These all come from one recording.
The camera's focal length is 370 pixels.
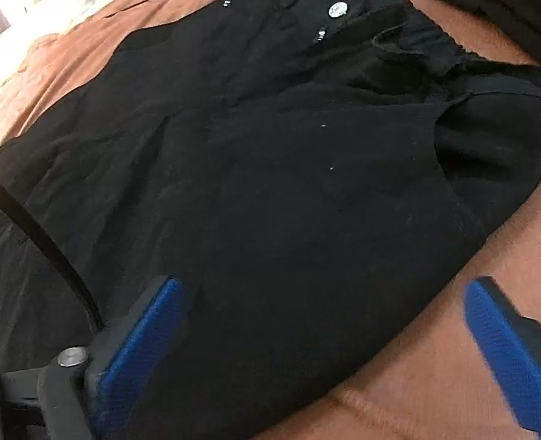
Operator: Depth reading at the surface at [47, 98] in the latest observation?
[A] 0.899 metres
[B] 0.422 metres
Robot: B
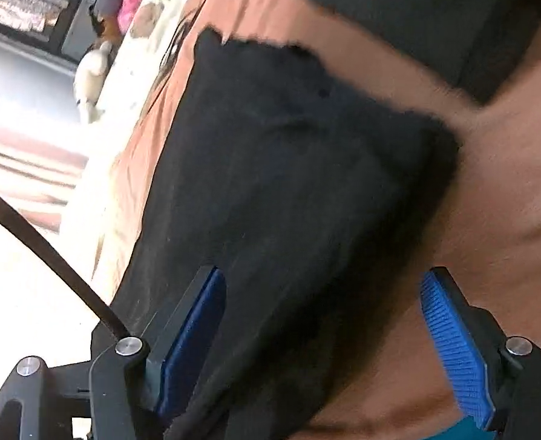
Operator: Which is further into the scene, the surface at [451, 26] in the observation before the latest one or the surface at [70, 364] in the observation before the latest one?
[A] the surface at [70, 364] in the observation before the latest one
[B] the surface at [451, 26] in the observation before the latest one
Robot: B
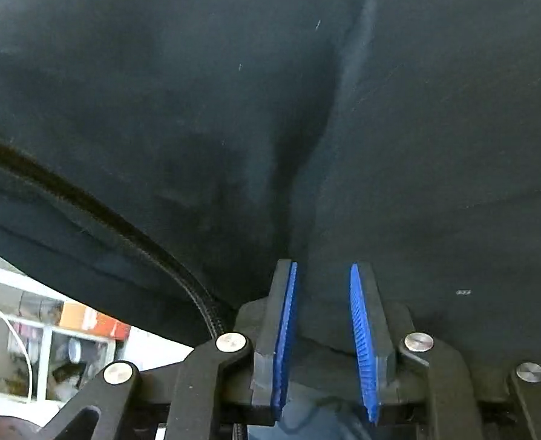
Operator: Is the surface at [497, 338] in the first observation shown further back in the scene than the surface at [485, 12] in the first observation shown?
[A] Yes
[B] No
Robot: B
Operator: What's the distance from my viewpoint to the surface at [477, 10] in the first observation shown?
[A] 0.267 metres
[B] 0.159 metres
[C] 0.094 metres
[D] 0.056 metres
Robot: A
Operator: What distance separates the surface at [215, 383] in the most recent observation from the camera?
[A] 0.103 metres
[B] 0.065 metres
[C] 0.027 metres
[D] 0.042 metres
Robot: B
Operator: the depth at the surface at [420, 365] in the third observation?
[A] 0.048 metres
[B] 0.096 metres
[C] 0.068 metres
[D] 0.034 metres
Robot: C
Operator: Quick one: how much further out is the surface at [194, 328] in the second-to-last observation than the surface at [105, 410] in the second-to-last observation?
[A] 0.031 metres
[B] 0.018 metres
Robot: A
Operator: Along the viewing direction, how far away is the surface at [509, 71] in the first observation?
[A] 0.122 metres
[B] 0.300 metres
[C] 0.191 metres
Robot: C
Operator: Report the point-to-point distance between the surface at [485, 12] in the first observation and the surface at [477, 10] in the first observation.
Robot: 0.013 metres
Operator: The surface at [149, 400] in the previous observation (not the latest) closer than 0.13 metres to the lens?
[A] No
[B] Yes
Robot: B
